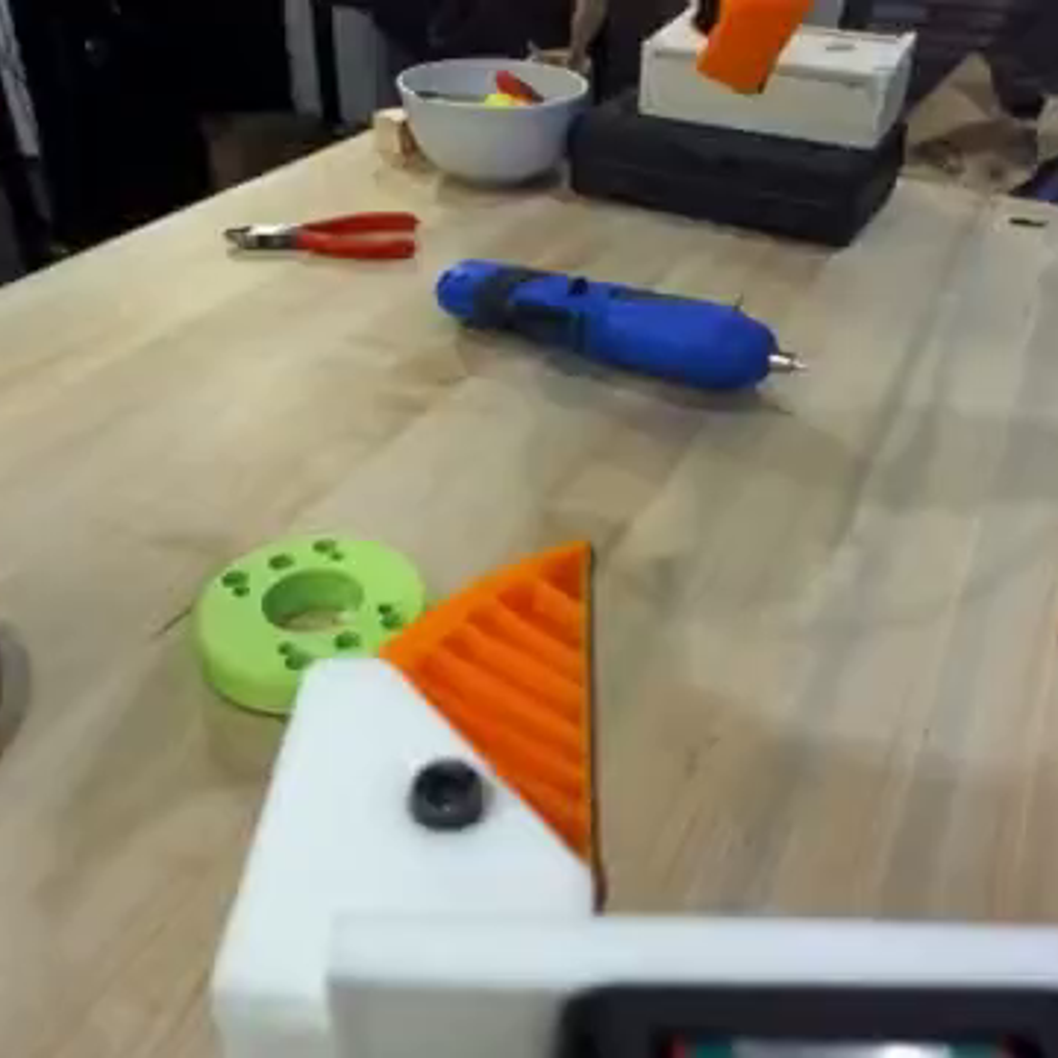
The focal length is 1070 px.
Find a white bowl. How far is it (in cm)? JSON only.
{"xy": [495, 145], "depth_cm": 82.5}
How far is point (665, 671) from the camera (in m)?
0.42
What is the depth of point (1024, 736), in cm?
39.6
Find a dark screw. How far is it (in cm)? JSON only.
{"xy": [451, 789], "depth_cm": 13.3}
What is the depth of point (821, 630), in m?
0.44
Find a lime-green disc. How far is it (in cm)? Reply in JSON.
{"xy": [312, 601], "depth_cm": 42.9}
